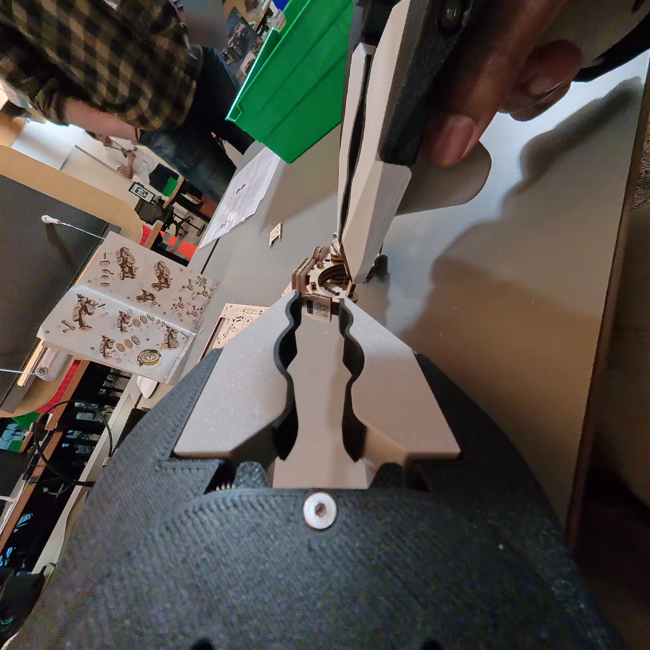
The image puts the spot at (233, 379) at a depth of 8.3 centimetres.
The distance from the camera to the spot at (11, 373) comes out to 35.8 centimetres.
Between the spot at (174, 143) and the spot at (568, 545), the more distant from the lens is the spot at (174, 143).
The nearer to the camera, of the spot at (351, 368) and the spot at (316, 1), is the spot at (351, 368).
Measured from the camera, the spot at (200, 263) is 60.3 centimetres away.
